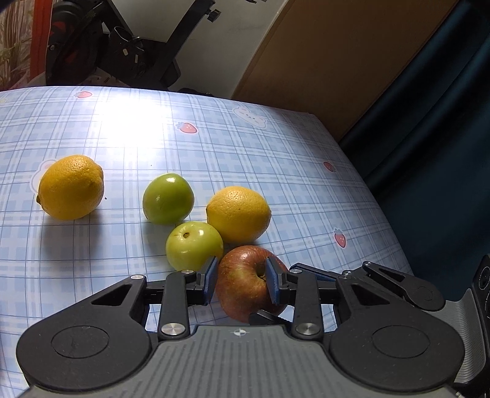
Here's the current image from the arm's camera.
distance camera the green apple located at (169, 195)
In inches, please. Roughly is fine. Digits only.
6
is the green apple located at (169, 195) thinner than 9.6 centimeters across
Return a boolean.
true
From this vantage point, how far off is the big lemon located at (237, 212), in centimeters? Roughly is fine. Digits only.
18
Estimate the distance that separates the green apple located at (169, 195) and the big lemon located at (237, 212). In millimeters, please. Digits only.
53
